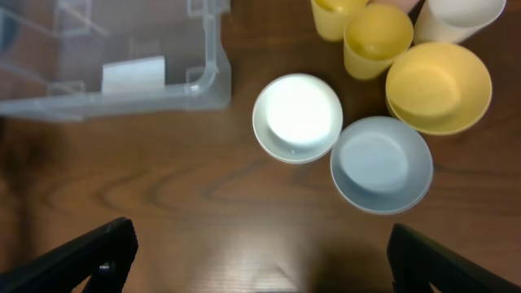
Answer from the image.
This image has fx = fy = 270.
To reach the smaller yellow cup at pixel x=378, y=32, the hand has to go right.
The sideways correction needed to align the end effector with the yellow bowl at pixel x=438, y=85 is 0.249 metres right.
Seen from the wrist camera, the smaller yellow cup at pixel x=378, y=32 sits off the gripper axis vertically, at 0.064 metres up.
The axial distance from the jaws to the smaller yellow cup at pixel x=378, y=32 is 0.284 metres.
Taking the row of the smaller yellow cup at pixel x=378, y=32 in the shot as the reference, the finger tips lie below it.
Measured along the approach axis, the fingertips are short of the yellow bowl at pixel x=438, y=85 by 0.296 metres.
